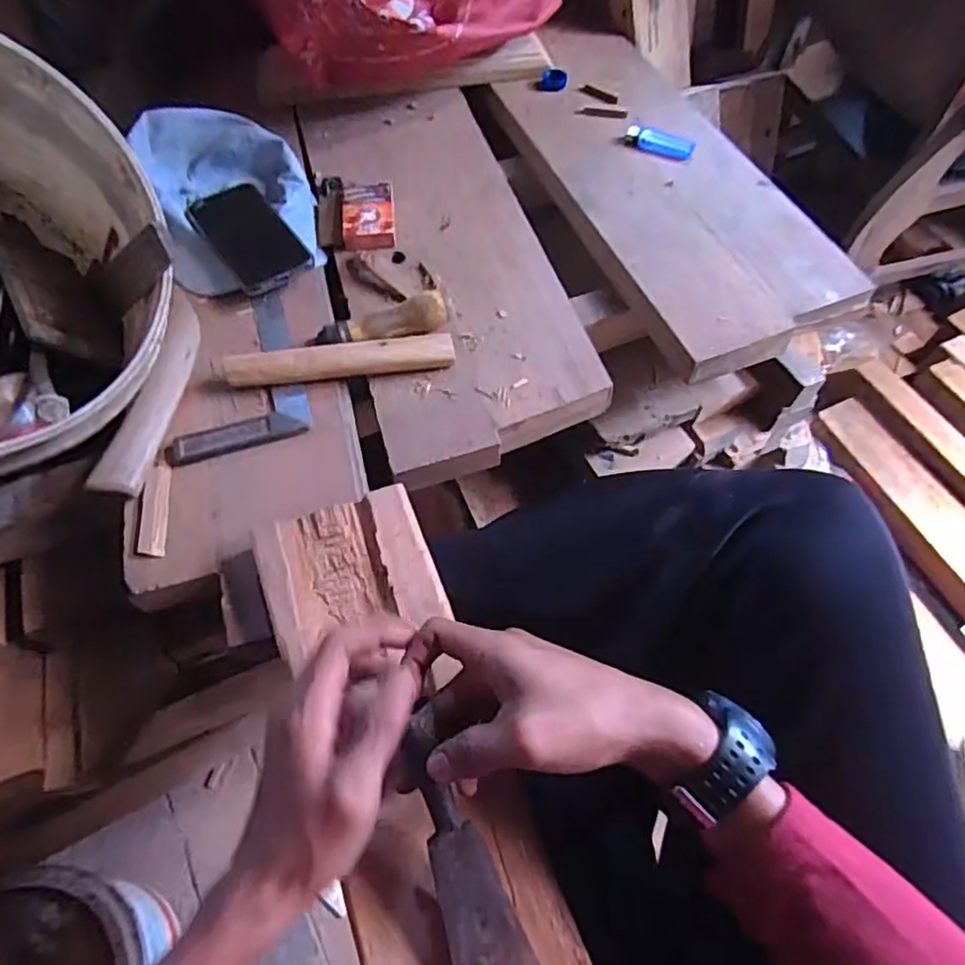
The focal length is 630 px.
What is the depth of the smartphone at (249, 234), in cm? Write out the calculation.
Opposite edges: (214, 193), (284, 282)
Real span across the line of sight: about 11.5 cm
Span in the image = sqrt((284 - 214)^2 + (282 - 193)^2) = 113 px
Depth = focal length * real span / span in the image = 630 * 11.5 / 113 = 64.1 cm
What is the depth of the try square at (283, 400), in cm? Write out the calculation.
Opposite edges: (165, 452), (312, 413)
Real span across the line of sight: about 13.9 cm
Span in the image = sqrt((312 - 165)^2 + (452 - 413)^2) = 152 px
Depth = focal length * real span / span in the image = 630 * 13.9 / 152 = 57.6 cm
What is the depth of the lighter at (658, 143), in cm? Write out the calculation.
Opposite edges: (625, 134), (693, 153)
Real span across the line of sight: about 8.4 cm
Span in the image = sqrt((693 - 625)^2 + (153 - 134)^2) = 71 px
Depth = focal length * real span / span in the image = 630 * 8.4 / 71 = 74.5 cm
